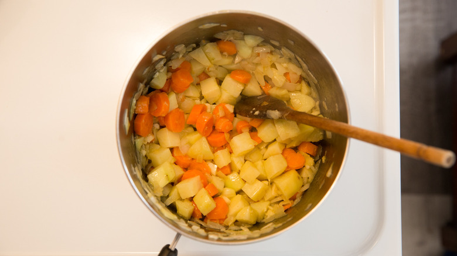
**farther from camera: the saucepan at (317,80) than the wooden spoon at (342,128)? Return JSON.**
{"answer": true}

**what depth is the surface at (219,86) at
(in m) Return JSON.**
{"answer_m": 0.493}

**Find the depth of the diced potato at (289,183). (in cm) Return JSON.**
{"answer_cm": 46.3}

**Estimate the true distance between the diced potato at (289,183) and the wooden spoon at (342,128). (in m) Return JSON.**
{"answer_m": 0.102}

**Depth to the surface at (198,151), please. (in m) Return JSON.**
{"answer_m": 0.482}

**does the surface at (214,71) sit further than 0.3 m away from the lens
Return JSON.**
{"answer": true}

